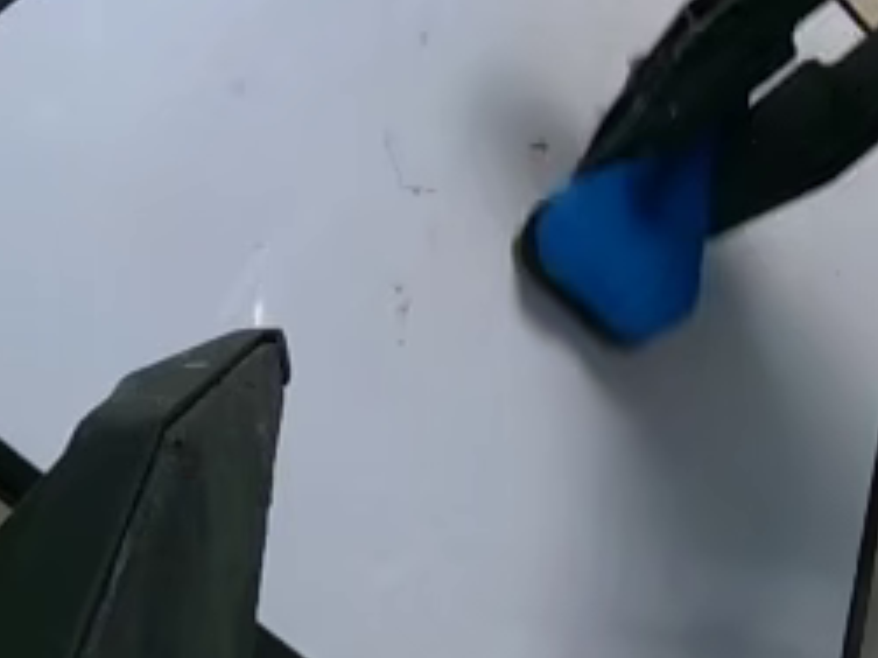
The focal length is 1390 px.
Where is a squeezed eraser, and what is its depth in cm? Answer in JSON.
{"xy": [620, 239], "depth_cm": 10.9}
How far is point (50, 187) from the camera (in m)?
0.08
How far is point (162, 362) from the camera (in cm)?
7.9
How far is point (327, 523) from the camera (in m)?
0.08
